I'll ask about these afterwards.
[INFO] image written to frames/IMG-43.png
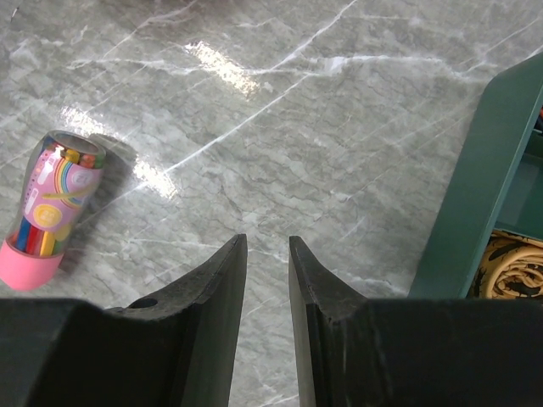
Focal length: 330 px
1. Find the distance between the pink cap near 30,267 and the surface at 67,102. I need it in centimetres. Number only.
13.6
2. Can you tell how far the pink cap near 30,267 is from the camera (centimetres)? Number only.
25.7
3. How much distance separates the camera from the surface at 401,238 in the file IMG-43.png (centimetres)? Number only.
27.8
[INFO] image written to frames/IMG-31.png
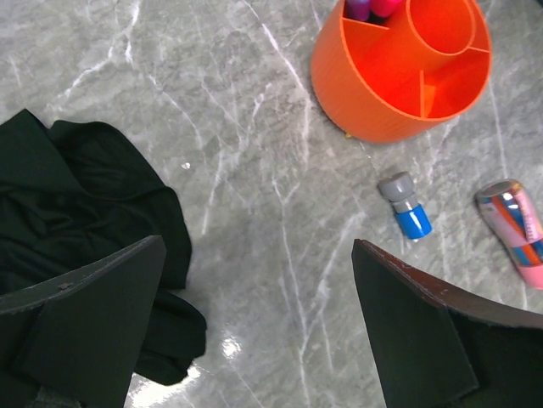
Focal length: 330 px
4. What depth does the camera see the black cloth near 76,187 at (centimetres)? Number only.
24.5
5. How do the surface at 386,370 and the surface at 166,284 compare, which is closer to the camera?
surface at 386,370
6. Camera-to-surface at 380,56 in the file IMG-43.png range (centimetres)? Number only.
25.6
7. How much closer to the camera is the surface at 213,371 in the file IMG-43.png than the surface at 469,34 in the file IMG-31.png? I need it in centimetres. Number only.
18.0
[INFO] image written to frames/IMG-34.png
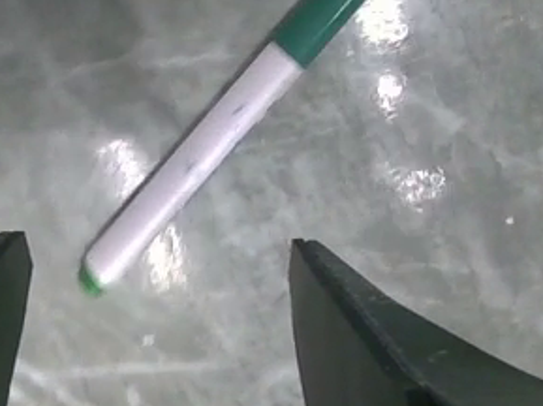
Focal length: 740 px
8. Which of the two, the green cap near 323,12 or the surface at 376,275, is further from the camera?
surface at 376,275
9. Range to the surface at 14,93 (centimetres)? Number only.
20.2
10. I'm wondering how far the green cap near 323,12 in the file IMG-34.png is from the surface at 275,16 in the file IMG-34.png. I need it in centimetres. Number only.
1.4
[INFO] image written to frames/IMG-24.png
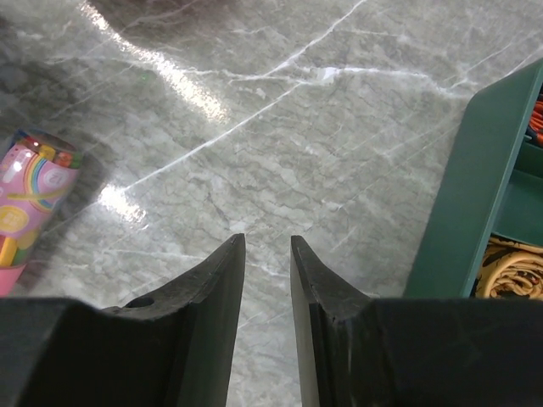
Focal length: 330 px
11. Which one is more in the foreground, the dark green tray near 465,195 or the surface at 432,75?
dark green tray near 465,195
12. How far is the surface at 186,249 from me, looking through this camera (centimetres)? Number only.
26.6
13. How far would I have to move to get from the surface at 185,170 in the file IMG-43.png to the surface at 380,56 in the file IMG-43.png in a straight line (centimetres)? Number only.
18.0
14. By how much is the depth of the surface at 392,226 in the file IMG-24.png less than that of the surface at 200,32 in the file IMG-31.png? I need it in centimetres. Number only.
5.8
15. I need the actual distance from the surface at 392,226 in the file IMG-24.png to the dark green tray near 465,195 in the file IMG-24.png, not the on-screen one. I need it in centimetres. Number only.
6.4
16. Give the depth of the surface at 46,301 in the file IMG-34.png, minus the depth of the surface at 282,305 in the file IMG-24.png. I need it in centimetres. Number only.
-4.3
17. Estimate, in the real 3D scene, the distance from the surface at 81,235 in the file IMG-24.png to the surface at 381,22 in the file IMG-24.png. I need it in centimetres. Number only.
29.1
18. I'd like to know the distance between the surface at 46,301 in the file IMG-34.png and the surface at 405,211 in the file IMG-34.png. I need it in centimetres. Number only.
11.7
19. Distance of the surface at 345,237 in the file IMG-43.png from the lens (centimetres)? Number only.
28.0
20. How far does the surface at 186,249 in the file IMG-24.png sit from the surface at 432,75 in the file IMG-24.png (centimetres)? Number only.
24.2
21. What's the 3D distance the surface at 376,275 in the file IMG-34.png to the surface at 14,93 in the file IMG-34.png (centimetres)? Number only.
12.7
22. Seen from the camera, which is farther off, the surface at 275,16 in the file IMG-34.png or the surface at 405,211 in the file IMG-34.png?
surface at 405,211 in the file IMG-34.png
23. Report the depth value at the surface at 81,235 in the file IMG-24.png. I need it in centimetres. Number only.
26.2
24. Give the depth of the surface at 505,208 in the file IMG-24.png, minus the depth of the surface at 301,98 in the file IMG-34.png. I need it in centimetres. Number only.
5.9
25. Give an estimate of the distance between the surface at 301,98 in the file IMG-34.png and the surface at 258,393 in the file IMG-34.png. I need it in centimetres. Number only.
10.5
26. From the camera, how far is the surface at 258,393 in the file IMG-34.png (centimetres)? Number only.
25.7
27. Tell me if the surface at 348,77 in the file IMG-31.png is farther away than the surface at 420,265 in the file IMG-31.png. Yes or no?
no
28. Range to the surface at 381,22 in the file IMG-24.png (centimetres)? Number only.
26.2
